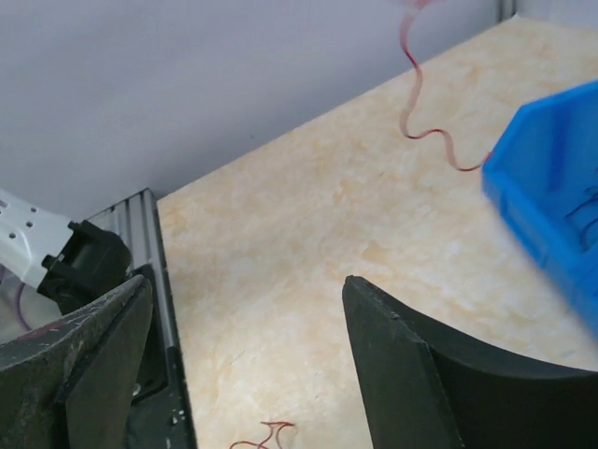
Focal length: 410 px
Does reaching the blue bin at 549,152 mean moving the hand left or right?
Right
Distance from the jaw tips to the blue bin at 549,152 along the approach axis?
21.8 centimeters
